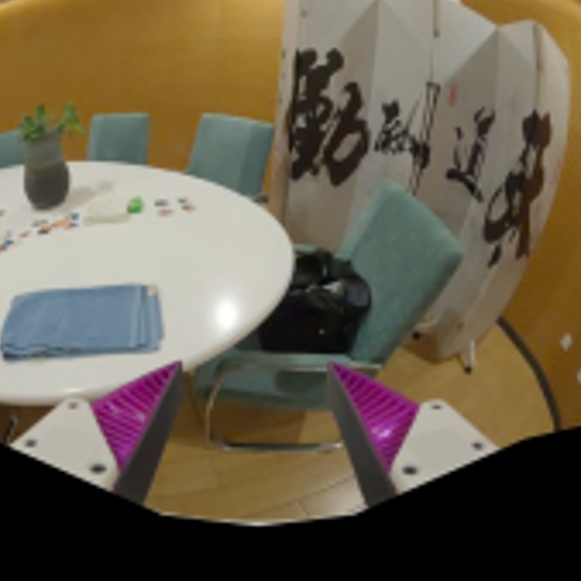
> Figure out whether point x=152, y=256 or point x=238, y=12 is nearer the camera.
Point x=152, y=256.
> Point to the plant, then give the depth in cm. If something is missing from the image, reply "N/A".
x=49, y=173, 74 cm
